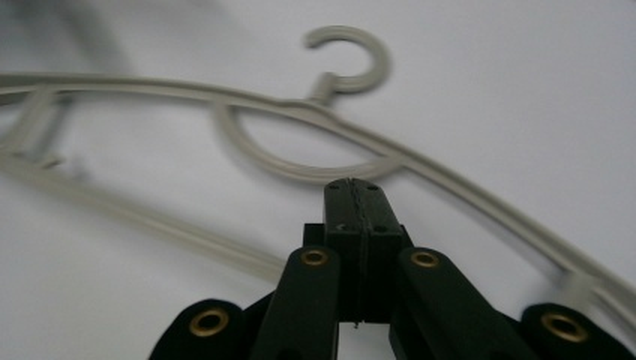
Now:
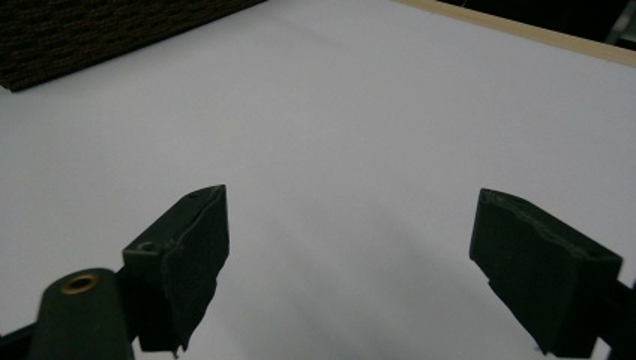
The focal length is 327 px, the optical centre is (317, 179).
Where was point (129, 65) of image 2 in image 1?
out of view
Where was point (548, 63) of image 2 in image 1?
out of view
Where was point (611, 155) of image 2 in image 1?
out of view
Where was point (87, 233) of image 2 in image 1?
[14, 220]
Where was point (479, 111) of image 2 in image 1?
[528, 108]
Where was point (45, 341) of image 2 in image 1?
on the gripper
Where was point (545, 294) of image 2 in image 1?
on the gripper
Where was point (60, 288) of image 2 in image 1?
on the gripper
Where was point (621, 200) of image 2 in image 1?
out of view
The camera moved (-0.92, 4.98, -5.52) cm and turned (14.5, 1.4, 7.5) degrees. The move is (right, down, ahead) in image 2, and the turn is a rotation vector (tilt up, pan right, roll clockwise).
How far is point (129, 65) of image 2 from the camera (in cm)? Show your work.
Match in image 1: out of view, so can't triangulate
Depth by eye ≈ 36.1 cm
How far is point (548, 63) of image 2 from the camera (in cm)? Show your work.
Match in image 1: out of view, so can't triangulate
Depth by eye ≈ 32.8 cm
